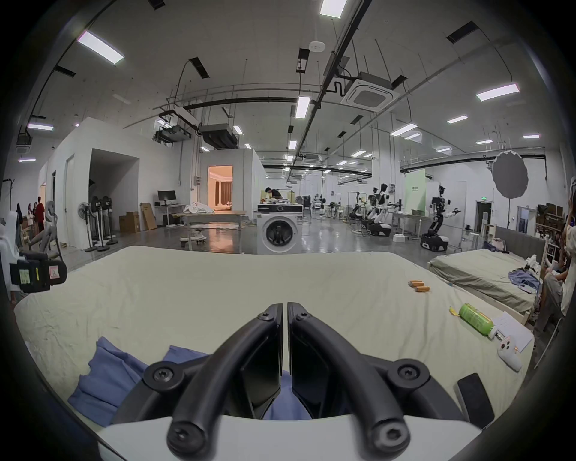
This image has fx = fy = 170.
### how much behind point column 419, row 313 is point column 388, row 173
5.79 m.

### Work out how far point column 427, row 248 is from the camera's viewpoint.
3.17 m.

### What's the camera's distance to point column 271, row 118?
7.44 m.

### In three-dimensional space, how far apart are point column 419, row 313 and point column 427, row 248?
3.99 m.

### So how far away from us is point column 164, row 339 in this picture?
0.30 m.

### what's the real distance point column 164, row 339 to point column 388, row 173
7.95 m.

